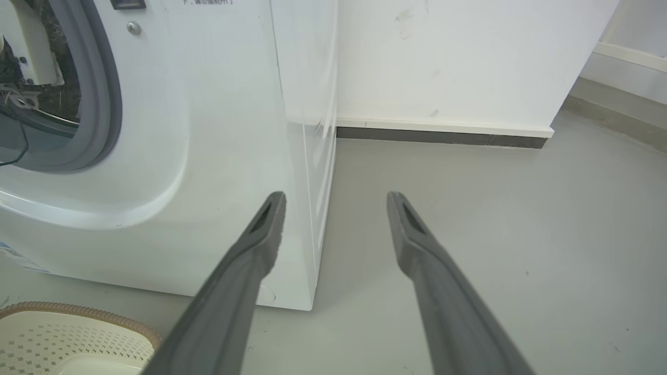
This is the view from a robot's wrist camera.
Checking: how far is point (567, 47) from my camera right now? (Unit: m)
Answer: 0.617
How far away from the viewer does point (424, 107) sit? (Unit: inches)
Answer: 30.6
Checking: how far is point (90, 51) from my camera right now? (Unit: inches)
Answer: 7.1
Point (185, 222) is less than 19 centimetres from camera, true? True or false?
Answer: false
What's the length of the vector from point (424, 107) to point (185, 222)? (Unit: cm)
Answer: 72.1
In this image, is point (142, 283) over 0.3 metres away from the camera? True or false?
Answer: true
